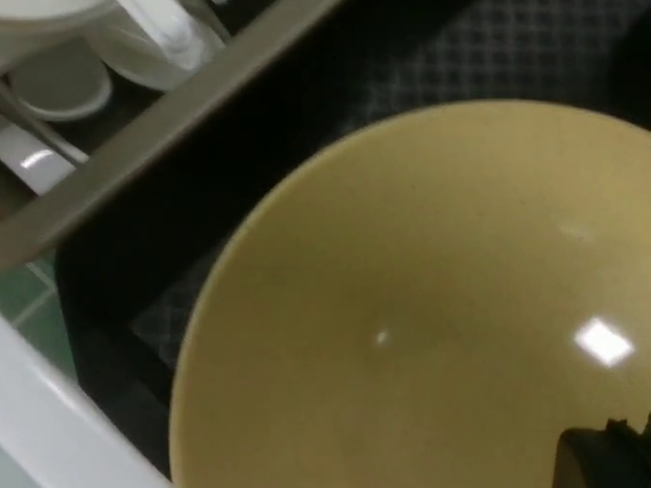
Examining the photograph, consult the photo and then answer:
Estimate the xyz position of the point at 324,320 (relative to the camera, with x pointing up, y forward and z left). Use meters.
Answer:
(-0.029, 0.328, 0.001)

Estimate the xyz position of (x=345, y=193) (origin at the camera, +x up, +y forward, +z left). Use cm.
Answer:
(1.8, 31.4, -0.7)

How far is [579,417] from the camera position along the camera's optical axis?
35.7 cm

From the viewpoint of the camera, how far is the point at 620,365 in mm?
354

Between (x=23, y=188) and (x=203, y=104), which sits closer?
(x=203, y=104)

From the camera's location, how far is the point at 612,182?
0.33m

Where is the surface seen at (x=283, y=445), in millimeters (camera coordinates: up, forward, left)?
(-73, 312, 15)

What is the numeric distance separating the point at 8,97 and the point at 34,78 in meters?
0.01

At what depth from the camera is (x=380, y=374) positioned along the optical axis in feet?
1.15

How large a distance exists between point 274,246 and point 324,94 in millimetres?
123

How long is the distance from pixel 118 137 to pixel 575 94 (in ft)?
0.75

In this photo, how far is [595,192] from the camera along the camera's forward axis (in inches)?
13.21

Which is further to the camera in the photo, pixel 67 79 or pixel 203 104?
pixel 67 79

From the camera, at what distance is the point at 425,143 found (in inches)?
12.47

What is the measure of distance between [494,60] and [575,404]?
0.17 meters

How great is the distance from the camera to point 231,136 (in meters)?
0.39

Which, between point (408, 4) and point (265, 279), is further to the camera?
point (408, 4)

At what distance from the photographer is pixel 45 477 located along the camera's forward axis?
194mm

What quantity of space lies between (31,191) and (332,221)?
0.14m

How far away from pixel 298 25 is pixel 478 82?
5.20 inches

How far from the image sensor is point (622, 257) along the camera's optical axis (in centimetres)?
34.3
